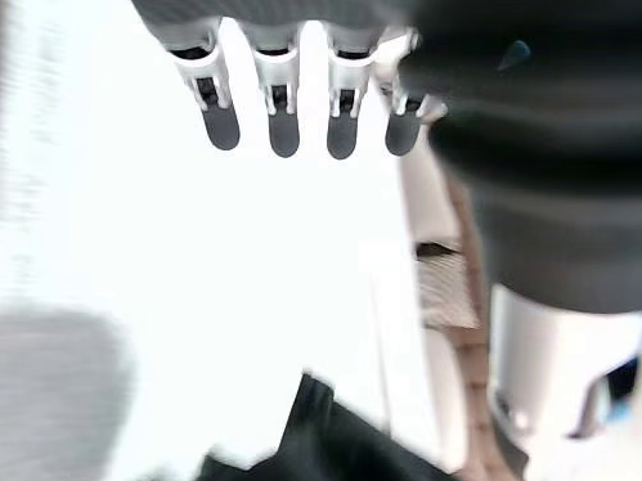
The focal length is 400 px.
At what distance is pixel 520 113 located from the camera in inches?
2.52

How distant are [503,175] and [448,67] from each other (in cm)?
2.1

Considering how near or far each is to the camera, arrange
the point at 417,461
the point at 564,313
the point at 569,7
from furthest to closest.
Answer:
the point at 417,461 > the point at 564,313 > the point at 569,7

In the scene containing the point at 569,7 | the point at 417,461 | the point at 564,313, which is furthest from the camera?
the point at 417,461

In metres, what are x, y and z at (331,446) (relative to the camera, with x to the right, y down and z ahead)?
(0.003, 0.068, 0.127)

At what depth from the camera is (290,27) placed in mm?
84

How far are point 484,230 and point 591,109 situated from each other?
3.1 centimetres

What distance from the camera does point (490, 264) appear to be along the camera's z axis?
9.0 cm

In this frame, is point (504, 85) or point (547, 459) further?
point (547, 459)

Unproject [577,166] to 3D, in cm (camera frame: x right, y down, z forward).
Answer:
(4.2, -1.2, 6.6)

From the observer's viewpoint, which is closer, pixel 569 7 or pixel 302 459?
pixel 569 7

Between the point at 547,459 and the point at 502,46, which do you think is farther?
the point at 547,459

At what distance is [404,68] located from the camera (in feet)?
0.23

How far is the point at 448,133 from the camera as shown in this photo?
0.08 metres

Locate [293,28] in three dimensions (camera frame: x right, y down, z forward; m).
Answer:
(-0.005, -0.043, 0.086)

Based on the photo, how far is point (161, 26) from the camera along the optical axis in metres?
0.09

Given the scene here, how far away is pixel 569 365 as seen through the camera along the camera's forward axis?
93 millimetres

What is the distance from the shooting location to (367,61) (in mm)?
121

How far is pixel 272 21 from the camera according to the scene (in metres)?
0.08

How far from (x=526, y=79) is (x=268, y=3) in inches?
1.85

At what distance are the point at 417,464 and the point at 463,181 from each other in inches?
3.47

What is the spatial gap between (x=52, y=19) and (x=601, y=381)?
0.26 meters

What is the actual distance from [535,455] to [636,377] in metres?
0.04
